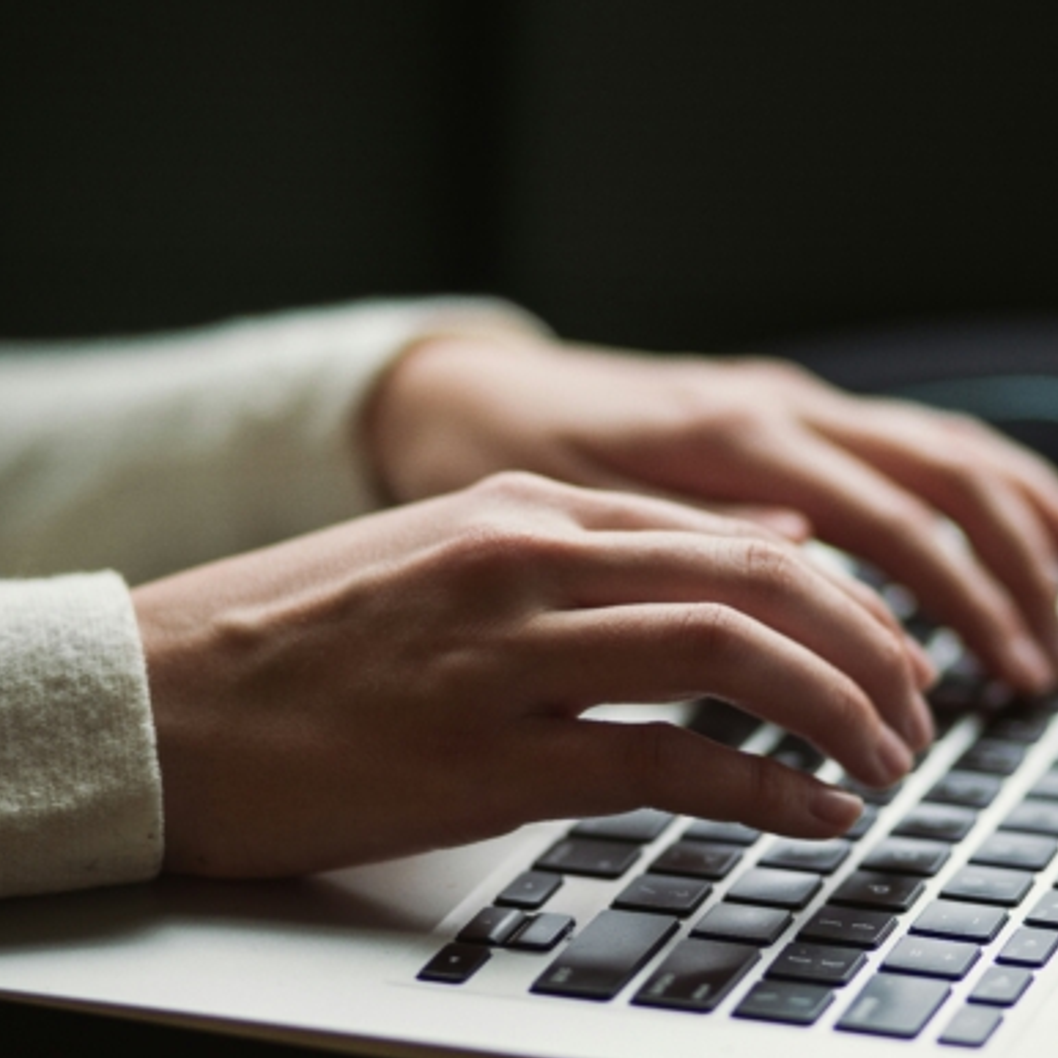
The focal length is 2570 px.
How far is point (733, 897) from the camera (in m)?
0.54
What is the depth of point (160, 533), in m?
0.81
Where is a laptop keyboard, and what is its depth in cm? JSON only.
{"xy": [878, 875], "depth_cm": 54.9}
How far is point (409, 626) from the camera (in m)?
0.55
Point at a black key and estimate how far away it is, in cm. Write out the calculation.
Position in the image: (604, 955)
Opposite edges: (533, 993), (672, 919)
Size in pixels = sqrt((672 - 533)^2 + (993 - 919)^2) = 157 px
Actual size ≈ 3.2 cm
Depth = focal length * actual size / size in pixels = 2570 * 3.2 / 157 = 52.4 cm
